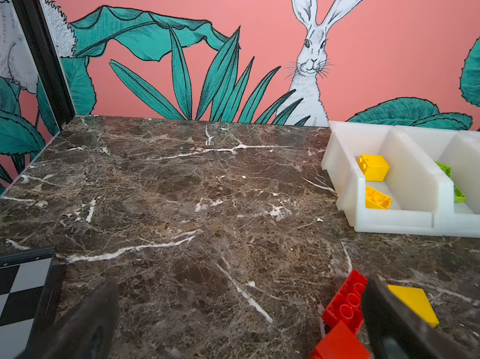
[request] What's the left-right separation from the fingertips to the yellow square brick @ (374, 166) (inches)?
[reply] right by 9.3 in
